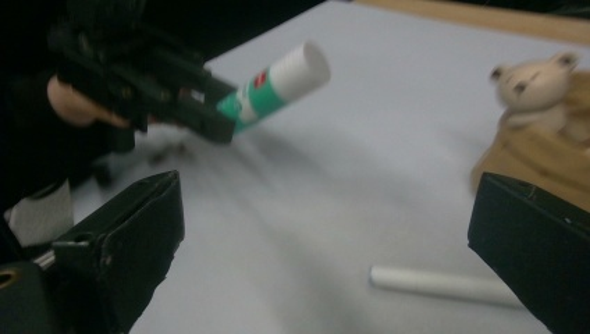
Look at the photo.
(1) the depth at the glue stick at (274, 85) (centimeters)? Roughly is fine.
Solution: 17 cm
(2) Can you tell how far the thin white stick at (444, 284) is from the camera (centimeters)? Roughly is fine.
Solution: 17 cm
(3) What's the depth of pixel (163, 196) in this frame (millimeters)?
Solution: 76 mm
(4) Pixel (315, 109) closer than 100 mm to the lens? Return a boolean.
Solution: false
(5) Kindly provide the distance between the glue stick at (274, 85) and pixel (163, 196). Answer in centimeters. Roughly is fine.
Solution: 11 cm
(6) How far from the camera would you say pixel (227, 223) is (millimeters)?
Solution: 251 mm
